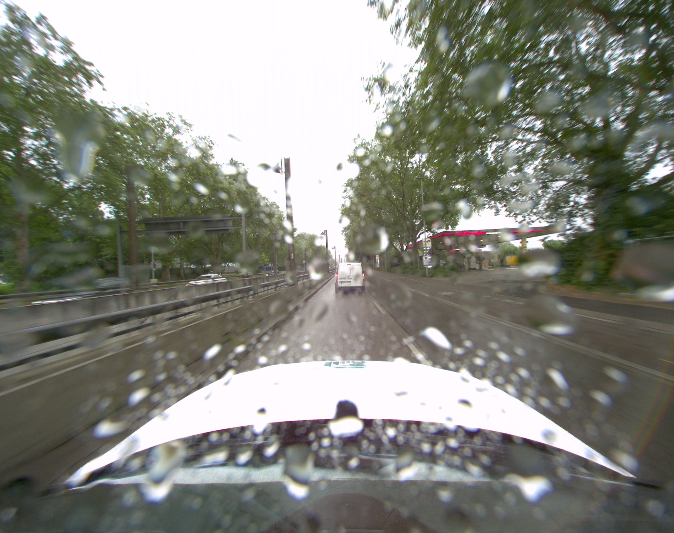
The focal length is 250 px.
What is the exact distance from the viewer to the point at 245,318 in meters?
5.86

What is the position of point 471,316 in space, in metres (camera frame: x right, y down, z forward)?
(3.81, 1.49, 7.40)

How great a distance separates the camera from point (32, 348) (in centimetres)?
808

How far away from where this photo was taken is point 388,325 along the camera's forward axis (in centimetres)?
656

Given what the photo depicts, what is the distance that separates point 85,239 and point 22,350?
126 ft

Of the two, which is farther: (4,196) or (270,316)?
(4,196)

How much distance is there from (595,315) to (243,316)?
8789 mm

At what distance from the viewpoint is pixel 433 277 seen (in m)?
24.2

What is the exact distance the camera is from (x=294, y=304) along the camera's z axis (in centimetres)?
977

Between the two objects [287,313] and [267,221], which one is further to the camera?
[267,221]

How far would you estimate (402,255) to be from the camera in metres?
45.0

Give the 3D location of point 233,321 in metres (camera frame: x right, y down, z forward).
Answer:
(-2.24, 1.16, 5.21)

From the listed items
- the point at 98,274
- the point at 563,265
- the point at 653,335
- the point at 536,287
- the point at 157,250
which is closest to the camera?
the point at 653,335

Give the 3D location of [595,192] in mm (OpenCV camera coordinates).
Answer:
(16697, -4702, 16593)

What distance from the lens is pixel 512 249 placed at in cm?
6815

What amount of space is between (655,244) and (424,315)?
909 cm

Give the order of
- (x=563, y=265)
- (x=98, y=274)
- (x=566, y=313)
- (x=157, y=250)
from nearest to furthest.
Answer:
(x=566, y=313)
(x=563, y=265)
(x=157, y=250)
(x=98, y=274)

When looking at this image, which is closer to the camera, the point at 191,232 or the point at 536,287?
the point at 536,287

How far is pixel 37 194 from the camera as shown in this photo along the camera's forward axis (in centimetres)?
1974

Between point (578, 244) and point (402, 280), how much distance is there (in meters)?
12.1

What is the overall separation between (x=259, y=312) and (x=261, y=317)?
0.28 metres

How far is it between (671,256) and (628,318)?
4058 millimetres

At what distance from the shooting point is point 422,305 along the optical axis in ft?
32.0
